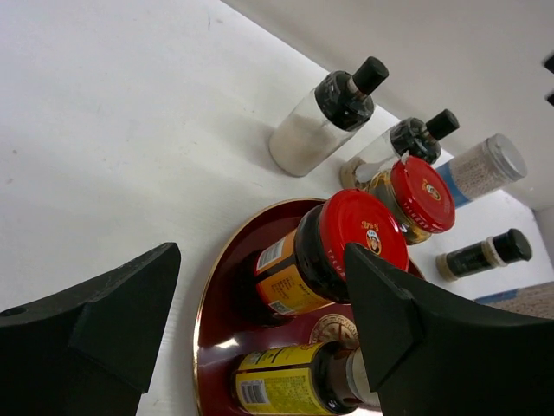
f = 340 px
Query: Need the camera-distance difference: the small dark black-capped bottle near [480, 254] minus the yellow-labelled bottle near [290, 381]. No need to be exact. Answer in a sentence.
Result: With the yellow-labelled bottle near [290, 381] set to zero depth, the small dark black-capped bottle near [480, 254] sits at 0.23 meters.
